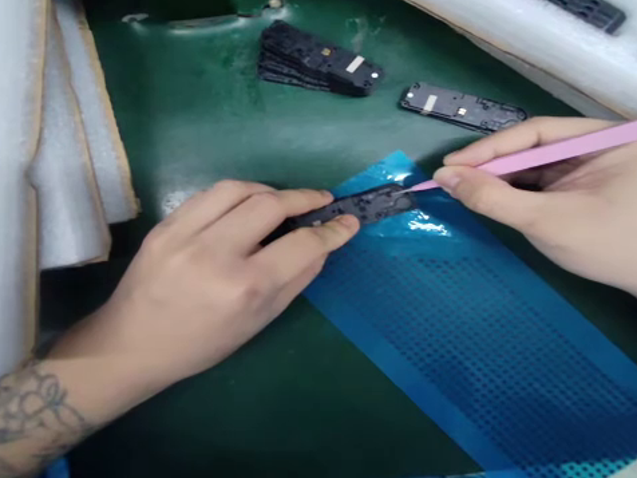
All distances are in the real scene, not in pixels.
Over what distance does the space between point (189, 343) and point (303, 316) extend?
0.08 metres

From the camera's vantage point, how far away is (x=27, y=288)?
18.2 centimetres

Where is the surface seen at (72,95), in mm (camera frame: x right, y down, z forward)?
(-124, -95, 195)

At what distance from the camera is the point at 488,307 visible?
250mm

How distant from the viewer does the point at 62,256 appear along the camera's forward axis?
7.25 inches

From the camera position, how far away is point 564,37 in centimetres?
16.8

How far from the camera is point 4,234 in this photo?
162 millimetres

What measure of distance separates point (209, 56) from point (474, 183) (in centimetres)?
17.4

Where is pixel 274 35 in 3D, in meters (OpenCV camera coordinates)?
(-0.023, -0.143, 0.203)

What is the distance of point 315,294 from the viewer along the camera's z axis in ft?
0.81

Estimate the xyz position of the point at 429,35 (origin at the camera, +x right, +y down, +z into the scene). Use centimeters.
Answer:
(6.5, -15.7, 22.3)

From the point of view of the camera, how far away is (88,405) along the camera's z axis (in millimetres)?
198

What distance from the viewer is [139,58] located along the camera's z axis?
0.735ft

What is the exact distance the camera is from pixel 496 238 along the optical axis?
0.24 metres
